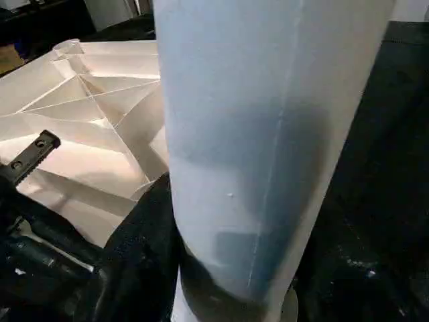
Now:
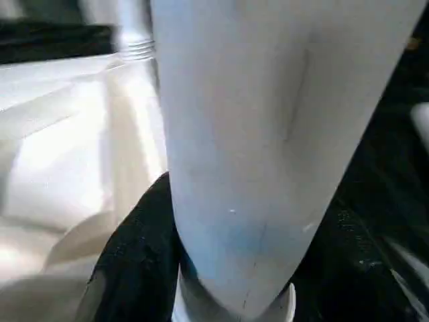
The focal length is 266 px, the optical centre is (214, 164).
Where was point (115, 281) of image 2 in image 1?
on the gripper
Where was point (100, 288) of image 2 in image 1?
on the gripper
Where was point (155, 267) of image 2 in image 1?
on the gripper
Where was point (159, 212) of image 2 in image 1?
on the gripper
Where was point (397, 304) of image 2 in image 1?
on the gripper
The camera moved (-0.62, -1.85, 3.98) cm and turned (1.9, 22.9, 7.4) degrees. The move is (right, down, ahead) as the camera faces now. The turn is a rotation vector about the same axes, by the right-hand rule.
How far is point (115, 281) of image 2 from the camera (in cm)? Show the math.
Match in image 1: it moves with the camera, so can't triangulate
Depth by eye ~ 5.3 cm
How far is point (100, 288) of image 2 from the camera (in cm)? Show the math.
Match in image 1: it moves with the camera, so can't triangulate
Depth by eye ~ 5.3 cm
